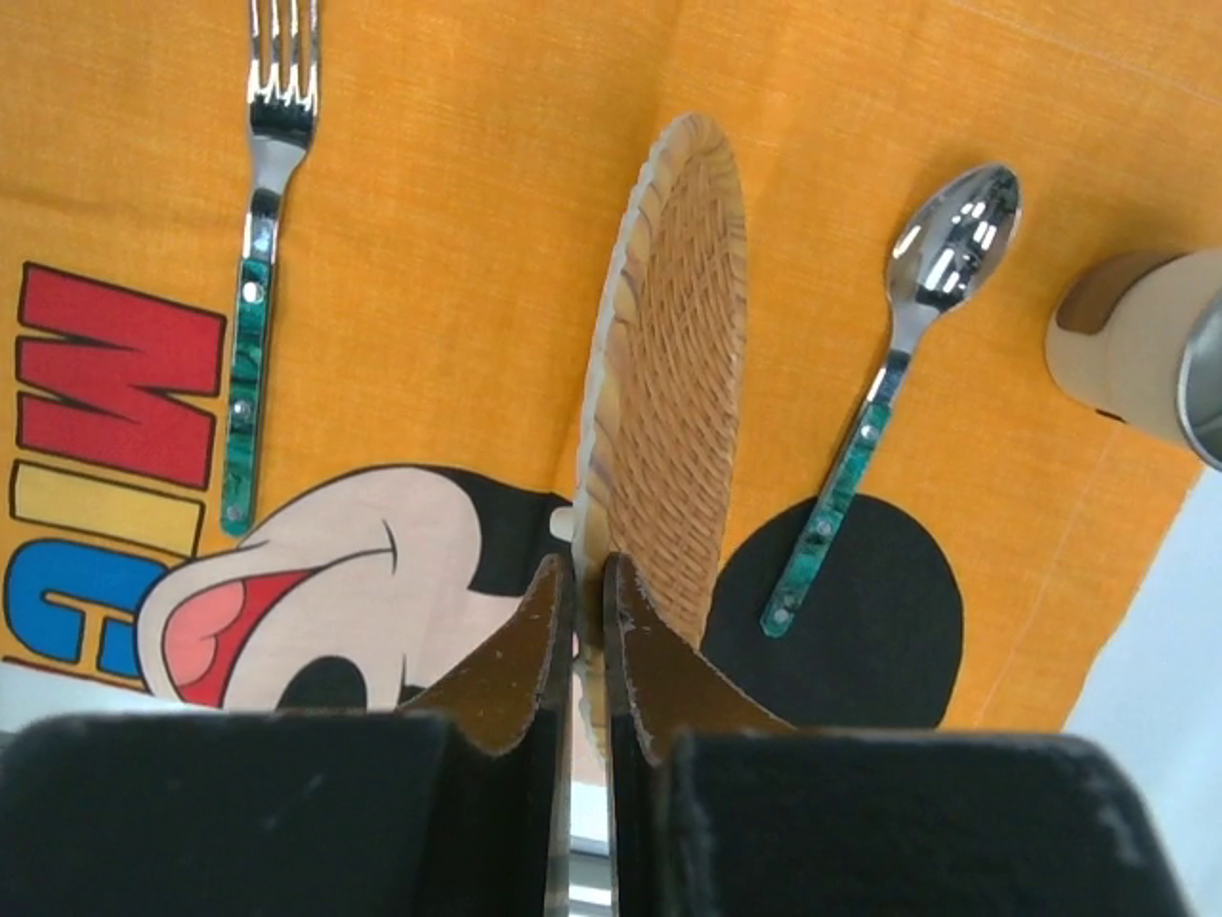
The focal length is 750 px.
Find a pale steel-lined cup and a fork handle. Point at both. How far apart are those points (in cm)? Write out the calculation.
Pale steel-lined cup: pixel (1135, 329), depth ≈ 26.7 cm
Fork handle: pixel (249, 371), depth ≈ 29.0 cm
Offset in the image plane ≈ 33.1 cm
Depth offset = 29.0 - 26.7 = 2.3 cm
Total distance = sqrt(offset in the image plane^2 + depth offset^2) = sqrt(33.1^2 + 2.3^2) = 33.2 cm
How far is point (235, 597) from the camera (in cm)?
32.6
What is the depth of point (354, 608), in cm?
33.1
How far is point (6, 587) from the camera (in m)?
0.317
